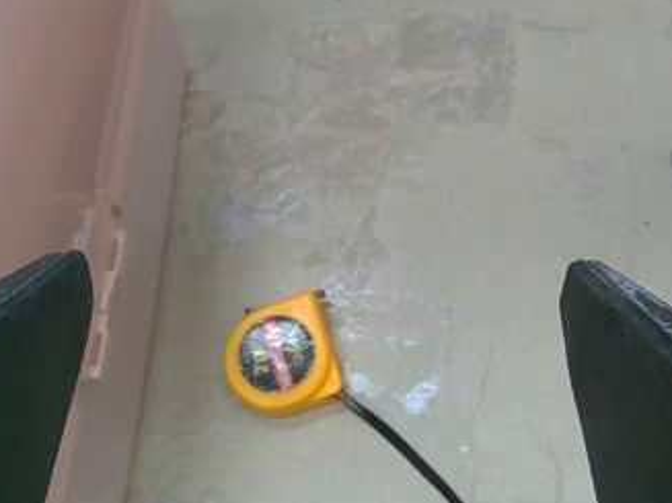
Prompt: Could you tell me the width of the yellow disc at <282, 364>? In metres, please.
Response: 0.056 metres

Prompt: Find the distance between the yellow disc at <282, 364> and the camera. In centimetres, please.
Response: 45.2 centimetres

